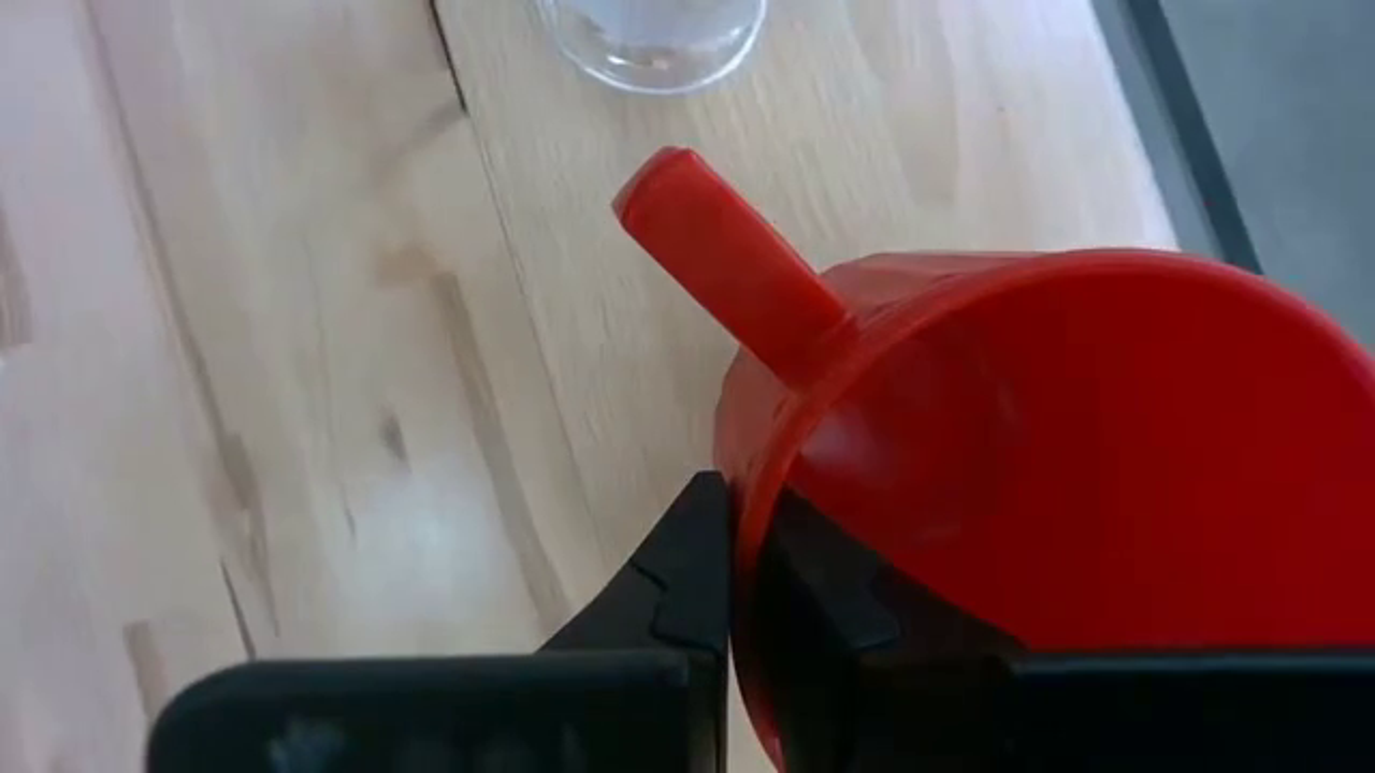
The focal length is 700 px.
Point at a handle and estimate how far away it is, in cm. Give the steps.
Pixel: (731, 254)
Edge pixels: (640, 169), (814, 344)
Span in the image = sqrt((814 - 640)^2 + (344 - 169)^2) = 247 px
Real span: about 3.3 cm
Distance from the camera = focal length * real span / span in the image = 700 * 3.3 / 247 = 9.4 cm
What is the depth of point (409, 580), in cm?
31.4
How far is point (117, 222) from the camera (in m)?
0.311
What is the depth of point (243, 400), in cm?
31.2
